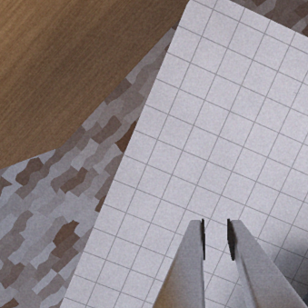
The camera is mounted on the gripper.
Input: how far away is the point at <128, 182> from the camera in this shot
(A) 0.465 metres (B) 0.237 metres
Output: (B) 0.237 metres
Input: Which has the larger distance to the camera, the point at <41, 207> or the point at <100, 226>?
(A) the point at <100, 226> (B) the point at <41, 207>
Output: (B) the point at <41, 207>
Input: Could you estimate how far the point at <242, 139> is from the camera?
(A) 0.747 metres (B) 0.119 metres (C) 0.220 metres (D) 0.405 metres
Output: (C) 0.220 metres
